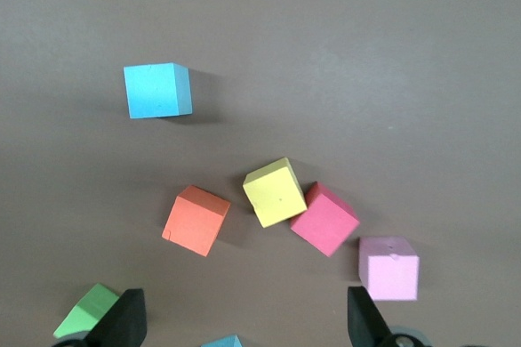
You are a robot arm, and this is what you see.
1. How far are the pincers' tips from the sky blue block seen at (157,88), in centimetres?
Approximately 29.6 cm.
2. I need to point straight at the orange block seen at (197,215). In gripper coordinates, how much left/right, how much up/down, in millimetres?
Shift 74 mm left and 31 mm down.
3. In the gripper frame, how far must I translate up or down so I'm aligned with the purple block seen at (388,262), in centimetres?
You'd move 8.7 cm down.
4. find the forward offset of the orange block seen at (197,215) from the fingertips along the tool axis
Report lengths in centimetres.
The orange block seen at (197,215): 25.6 cm.
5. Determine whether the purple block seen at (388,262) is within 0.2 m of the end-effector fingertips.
no
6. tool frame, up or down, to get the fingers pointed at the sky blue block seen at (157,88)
It's up.
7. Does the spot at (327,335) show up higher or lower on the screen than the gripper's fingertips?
The spot at (327,335) is lower in the camera image.
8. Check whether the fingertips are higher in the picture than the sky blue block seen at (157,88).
No.
